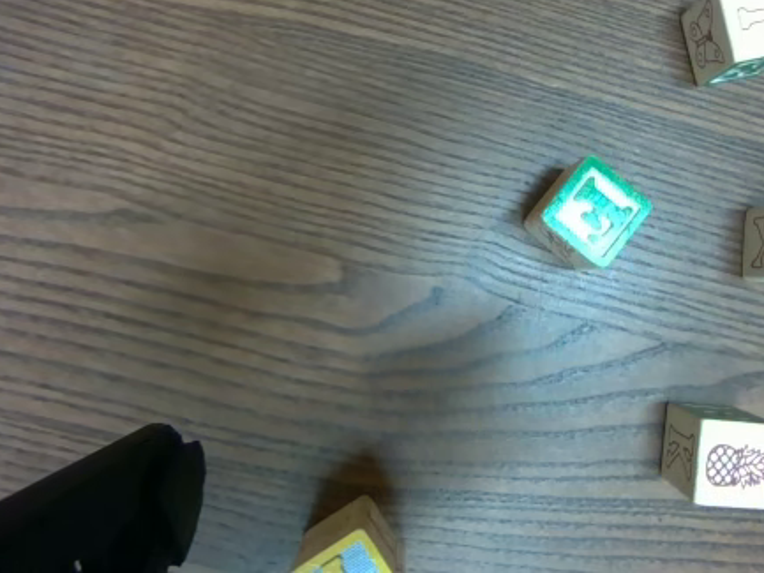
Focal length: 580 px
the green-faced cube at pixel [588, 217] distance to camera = 20.2 centimetres
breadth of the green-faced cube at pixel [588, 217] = 3.2 centimetres
